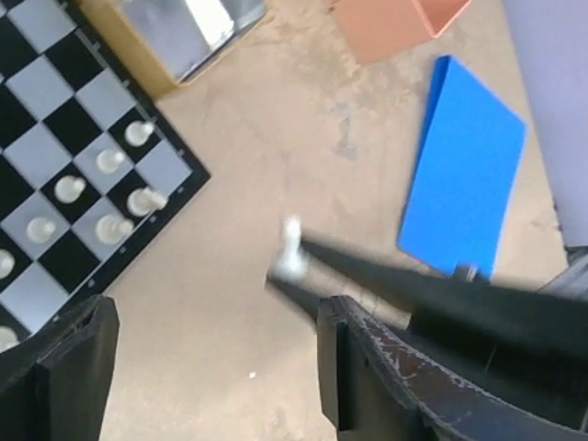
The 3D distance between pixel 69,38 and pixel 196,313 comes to 22 cm.
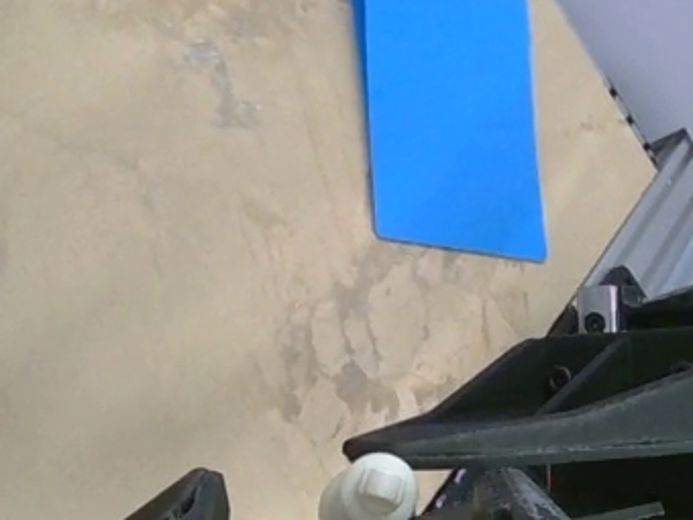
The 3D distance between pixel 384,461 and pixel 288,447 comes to 33 cm.
